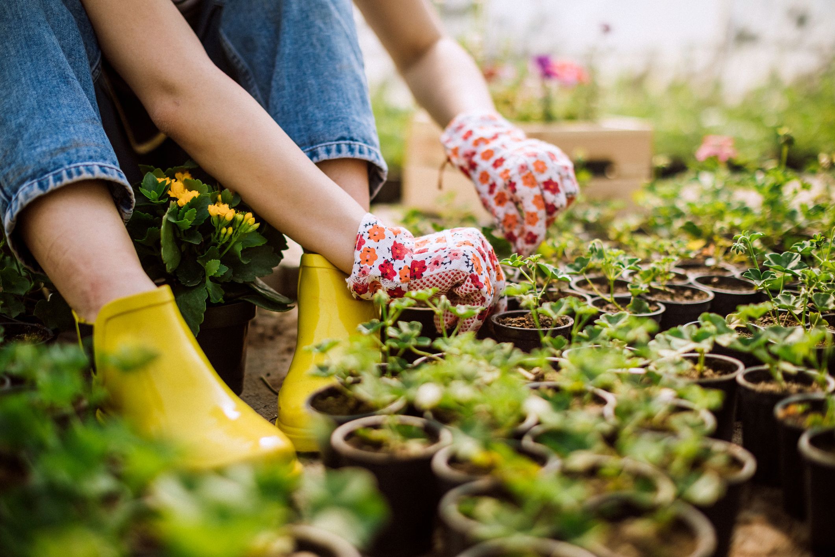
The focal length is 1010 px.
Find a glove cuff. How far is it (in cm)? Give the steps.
Pixel: (381, 259)
Endpoints: (369, 299), (386, 226)
Size in pixels = sqrt((386 - 369)^2 + (299 - 226)^2) = 75 px
Real size: about 8.2 cm
Depth = focal length * real size / size in pixels = 1010 * 8.2 / 75 = 110.4 cm
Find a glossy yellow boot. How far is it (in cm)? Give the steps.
Pixel: (180, 388)
Endpoints: (101, 310), (286, 462)
Size in pixels = sqrt((286 - 101)^2 + (462 - 310)^2) = 239 px
Real size: about 22.7 cm
Depth = focal length * real size / size in pixels = 1010 * 22.7 / 239 = 95.9 cm
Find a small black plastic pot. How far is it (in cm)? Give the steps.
Pixel: (463, 478)
Endpoints: (433, 471), (555, 456)
Size in pixels = sqrt((555 - 433)^2 + (471 - 456)^2) = 123 px
Real size: about 10.0 cm
Depth = focal length * real size / size in pixels = 1010 * 10.0 / 123 = 82.1 cm
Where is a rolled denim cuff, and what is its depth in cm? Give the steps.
Pixel: (61, 181)
Endpoints: (4, 226), (121, 171)
Size in pixels = sqrt((121 - 4)^2 + (226 - 171)^2) = 129 px
Real size: about 12.9 cm
Depth = focal length * real size / size in pixels = 1010 * 12.9 / 129 = 101.0 cm
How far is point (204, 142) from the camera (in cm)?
111.2
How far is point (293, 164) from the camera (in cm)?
110.5
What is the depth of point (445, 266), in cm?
110.7
